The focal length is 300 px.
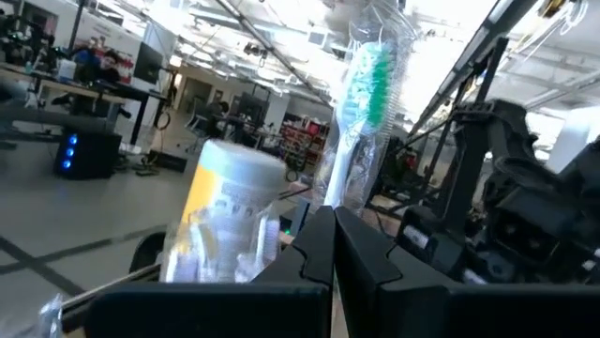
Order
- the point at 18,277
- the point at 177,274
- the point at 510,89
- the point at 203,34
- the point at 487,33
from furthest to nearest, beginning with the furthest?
the point at 203,34 → the point at 510,89 → the point at 487,33 → the point at 18,277 → the point at 177,274

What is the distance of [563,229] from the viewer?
0.22 meters

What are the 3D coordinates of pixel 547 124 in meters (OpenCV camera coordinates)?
(3.289, -0.635, 4.034)

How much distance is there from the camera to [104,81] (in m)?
3.13

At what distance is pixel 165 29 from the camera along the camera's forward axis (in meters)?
4.27

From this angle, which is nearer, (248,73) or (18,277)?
(18,277)

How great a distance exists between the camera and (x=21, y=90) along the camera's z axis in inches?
105.95

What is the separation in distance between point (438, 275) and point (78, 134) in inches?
131.14

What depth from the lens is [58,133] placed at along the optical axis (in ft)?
10.17

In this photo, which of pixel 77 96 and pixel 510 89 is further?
pixel 510 89

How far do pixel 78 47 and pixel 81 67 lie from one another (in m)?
0.34

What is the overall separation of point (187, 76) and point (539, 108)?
505.9 centimetres

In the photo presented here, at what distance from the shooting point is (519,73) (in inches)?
145.52

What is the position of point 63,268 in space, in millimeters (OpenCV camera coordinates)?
(-1241, 504, 1557)

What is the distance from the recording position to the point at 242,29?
4461 mm

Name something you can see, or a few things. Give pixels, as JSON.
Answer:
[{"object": "wrapped toothbrush", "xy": [361, 103]}]

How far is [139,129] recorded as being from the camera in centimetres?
370.6

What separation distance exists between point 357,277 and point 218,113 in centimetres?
469.9
